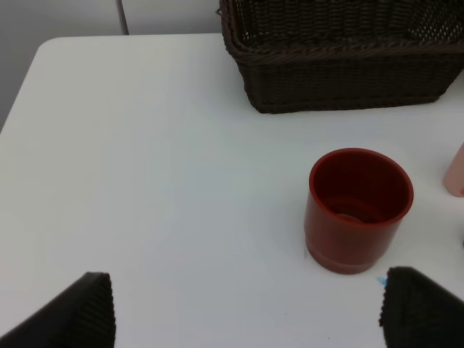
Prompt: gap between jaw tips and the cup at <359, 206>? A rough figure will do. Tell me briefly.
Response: It's 34 centimetres.

